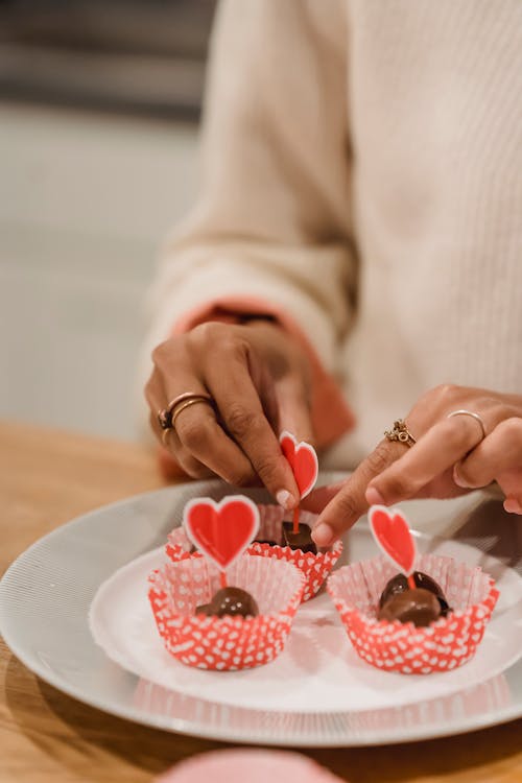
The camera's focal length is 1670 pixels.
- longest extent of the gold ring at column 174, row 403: 2.4 cm.
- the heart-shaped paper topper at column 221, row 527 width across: 3.0 cm.
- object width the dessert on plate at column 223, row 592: 6.1 cm.
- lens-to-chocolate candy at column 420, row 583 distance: 66.0 cm.
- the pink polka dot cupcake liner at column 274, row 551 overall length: 7.3 cm.
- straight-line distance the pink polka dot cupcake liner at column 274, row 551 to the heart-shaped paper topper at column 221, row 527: 5.8 cm.
